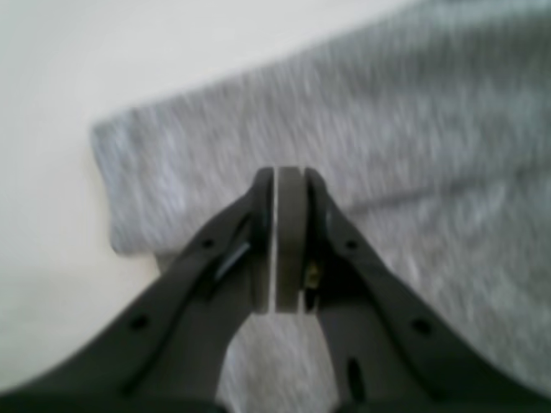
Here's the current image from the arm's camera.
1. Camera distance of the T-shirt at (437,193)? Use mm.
163
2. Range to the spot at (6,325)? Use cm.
27.1
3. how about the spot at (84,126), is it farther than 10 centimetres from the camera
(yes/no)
Yes.
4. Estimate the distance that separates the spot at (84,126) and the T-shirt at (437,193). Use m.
0.221
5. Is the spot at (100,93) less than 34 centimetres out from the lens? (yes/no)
Yes.
